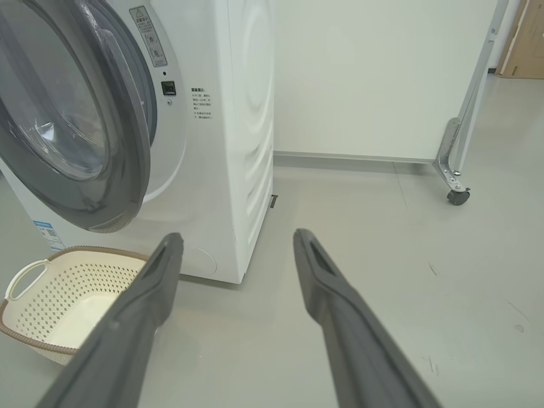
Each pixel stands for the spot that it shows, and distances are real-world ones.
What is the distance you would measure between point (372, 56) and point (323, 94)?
0.186m

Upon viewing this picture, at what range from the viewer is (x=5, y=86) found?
47.4 cm

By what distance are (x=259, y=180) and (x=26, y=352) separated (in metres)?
0.664

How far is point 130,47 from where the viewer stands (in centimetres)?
40.3

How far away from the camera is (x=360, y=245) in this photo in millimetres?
841

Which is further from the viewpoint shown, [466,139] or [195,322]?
[466,139]

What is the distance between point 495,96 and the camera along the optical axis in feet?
7.127

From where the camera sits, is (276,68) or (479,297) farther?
(276,68)

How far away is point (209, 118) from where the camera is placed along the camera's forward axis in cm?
43.4

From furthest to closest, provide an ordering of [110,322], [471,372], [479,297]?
[479,297] → [471,372] → [110,322]

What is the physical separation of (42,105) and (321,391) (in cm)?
78.1

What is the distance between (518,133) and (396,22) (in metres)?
1.116

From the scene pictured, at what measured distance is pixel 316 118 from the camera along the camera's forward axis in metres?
1.084

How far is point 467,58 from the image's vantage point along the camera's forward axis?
3.092 feet

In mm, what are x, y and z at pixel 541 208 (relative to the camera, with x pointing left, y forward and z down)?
(-885, 999, 14)

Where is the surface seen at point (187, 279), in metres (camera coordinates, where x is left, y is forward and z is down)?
(0.218, 0.710, 0.196)

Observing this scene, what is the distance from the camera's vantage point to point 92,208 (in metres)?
0.502

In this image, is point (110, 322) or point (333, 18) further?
point (333, 18)

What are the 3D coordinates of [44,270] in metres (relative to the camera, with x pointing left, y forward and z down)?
(0.504, 0.566, 0.148)

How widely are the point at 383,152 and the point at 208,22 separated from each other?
0.938m

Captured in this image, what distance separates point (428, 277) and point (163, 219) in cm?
66.1

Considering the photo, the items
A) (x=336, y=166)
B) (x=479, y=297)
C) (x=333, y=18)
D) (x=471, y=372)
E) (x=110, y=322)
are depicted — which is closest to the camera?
(x=110, y=322)

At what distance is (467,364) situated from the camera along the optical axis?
0.566m
